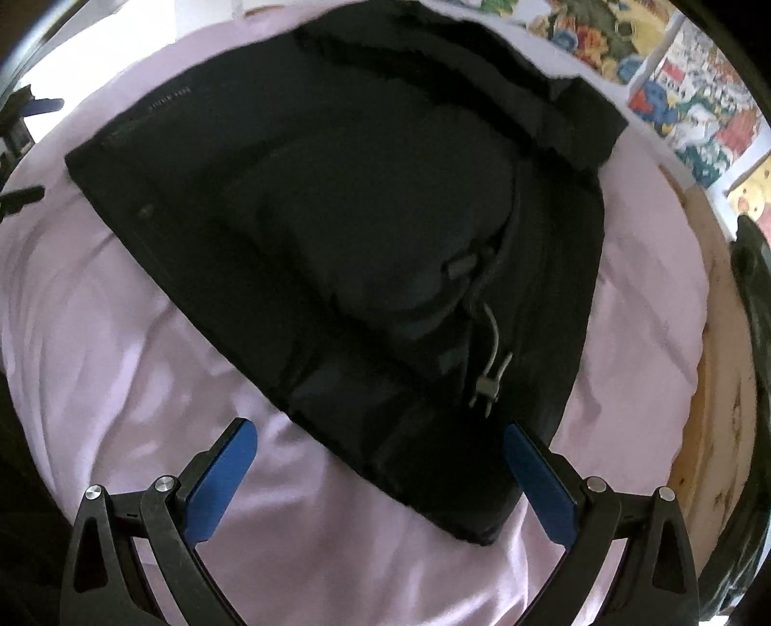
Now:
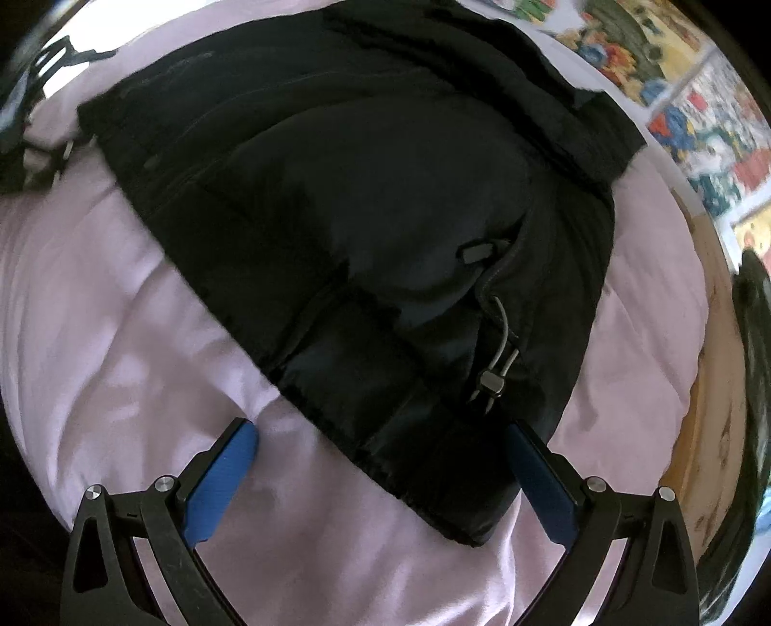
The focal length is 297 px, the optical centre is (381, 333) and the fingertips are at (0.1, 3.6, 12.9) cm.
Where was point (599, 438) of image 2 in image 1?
[605, 428]
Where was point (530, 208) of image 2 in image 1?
[515, 211]
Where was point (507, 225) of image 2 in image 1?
[491, 232]
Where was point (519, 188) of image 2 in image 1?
[502, 192]
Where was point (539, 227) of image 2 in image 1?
[525, 228]
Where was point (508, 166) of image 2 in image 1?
[490, 171]
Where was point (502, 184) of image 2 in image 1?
[484, 191]
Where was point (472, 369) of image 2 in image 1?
[467, 377]
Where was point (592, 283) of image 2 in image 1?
[586, 274]
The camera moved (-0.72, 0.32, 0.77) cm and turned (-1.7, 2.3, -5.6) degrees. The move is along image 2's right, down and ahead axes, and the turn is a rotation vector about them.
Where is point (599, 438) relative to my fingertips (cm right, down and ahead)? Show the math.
Same point in image 1: (605, 428)
Lens distortion: too large to triangulate
Estimated depth: about 13.8 cm
Right of the camera: about 13.4 cm
Down from the camera: about 6.4 cm
From the fingertips = (right, down, depth) - fingertips = (13.4, 6.4, 13.8) - (0.1, 3.6, 12.9) = (13.3, 2.8, 0.9) cm
Would the fingertips close on that exact spot? no
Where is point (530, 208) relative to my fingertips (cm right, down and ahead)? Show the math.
Same point in image 1: (515, 211)
Lens distortion: too large to triangulate
Estimated depth: about 14.7 cm
Right of the camera: about 8.7 cm
Down from the camera: about -7.3 cm
From the fingertips = (right, down, depth) - fingertips = (8.7, -7.3, 14.7) - (0.1, 3.6, 12.9) = (8.6, -10.9, 1.8) cm
Would the fingertips close on that exact spot? no
